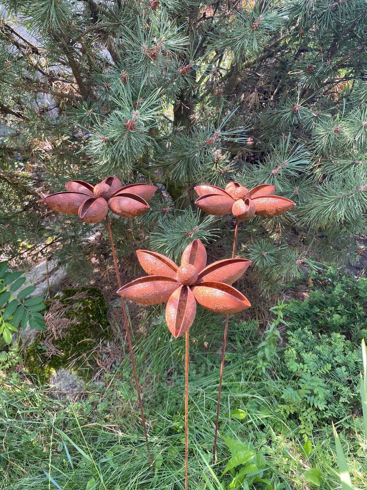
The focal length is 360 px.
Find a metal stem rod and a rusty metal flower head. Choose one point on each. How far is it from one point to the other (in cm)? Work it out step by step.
Metal stem rod: at (129, 336), depth ≈ 85.0 cm
Rusty metal flower head: at (188, 285), depth ≈ 63.7 cm
Offset across the image ≈ 19.9 cm
Depth offset = 85.0 - 63.7 = 21.3 cm
Total distance = √(offset across the image² + depth offset²) = √(19.9² + 21.3²) = 29.1 cm
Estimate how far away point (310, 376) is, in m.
1.12
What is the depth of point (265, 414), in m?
1.12
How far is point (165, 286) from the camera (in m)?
0.64
